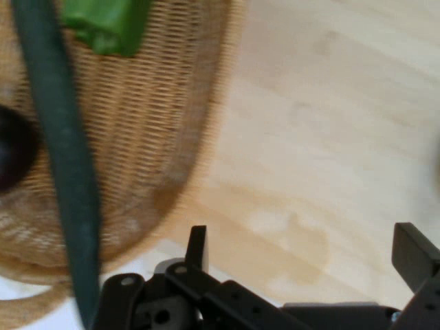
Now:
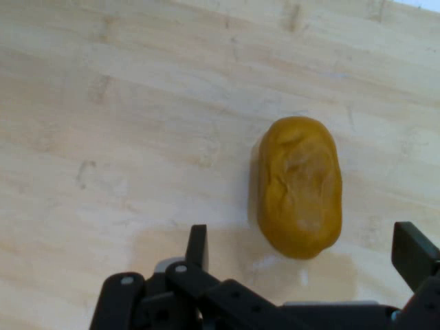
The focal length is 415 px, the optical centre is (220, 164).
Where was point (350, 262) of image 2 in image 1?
out of view
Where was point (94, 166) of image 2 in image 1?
[308, 108]
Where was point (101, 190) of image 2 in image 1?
[310, 128]
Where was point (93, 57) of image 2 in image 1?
[322, 14]
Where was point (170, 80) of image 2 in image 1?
[387, 45]
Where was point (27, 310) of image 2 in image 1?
[237, 210]
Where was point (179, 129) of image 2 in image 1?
[387, 89]
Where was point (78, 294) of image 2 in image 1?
[278, 206]
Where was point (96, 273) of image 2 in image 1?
[296, 193]
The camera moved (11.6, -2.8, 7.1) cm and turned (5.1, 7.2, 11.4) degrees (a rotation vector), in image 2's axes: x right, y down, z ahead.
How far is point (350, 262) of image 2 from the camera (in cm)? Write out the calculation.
In image 1: out of view, so can't triangulate
Depth ≈ 29.1 cm
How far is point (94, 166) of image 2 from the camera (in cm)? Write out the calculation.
In image 1: (308, 108)
Lens distortion: small
Corrected for the turn = (308, 108) rotated by (-5.1, -7.2, -11.4) degrees = (246, 135)
Disparity in x = 246 - 94 = 152 px
Pixels from centre = 246 - 220 = 26 px
Depth = (focal length · move right - pixels from centre · move ahead) / disparity = (415 · 11.6 - 26 · 7.1) / 152 = (4814 - 184.6) / 152 = 4629.4 / 152 = 30.5 cm
